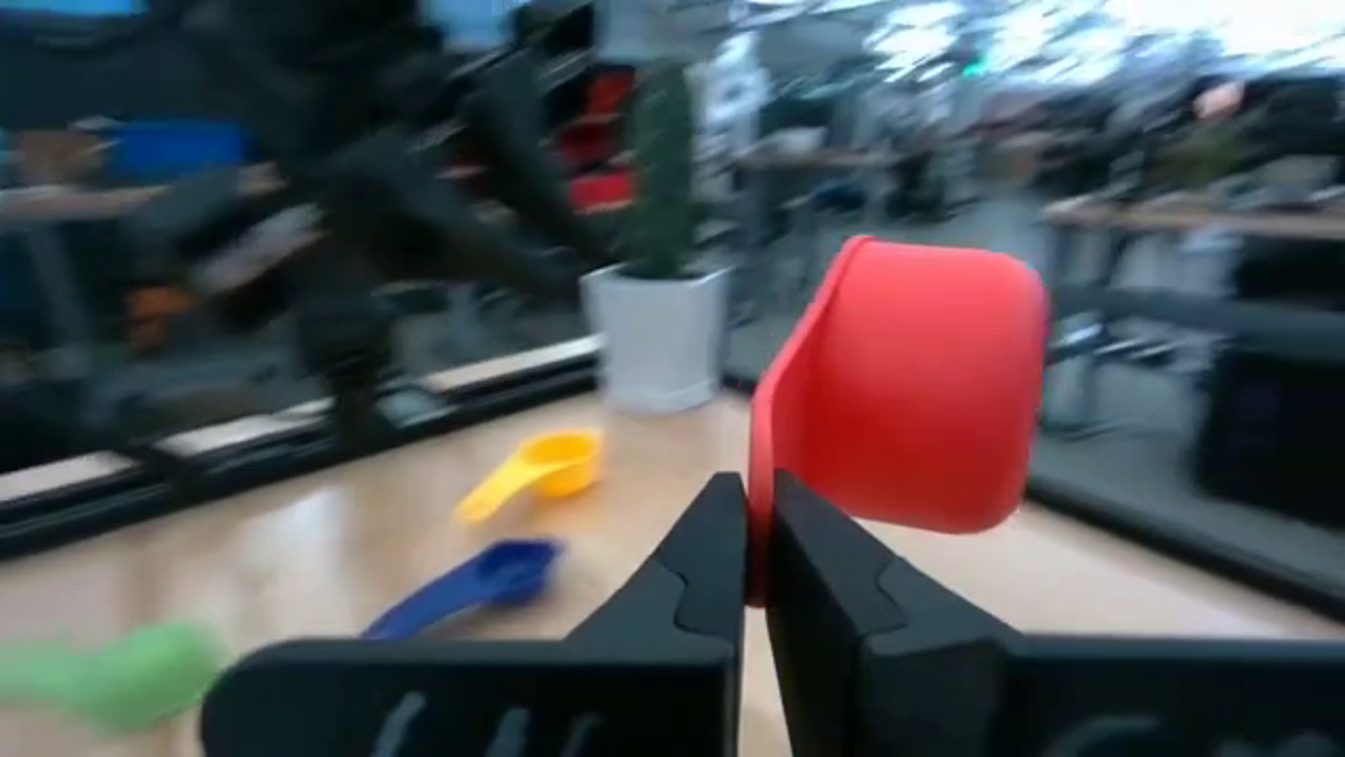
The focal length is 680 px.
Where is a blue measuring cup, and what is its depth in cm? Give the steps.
Position in the image: (501, 577)
Edges: (387, 610), (557, 557)
Span in pixels = sqrt((557 - 387)^2 + (610 - 557)^2) = 178 px
True span: about 10.5 cm
Distance from the camera = focal length * true span / span in pixels = 680 * 10.5 / 178 = 40.1 cm
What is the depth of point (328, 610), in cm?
43.0
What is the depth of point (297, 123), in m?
0.214
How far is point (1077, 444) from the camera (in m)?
2.371
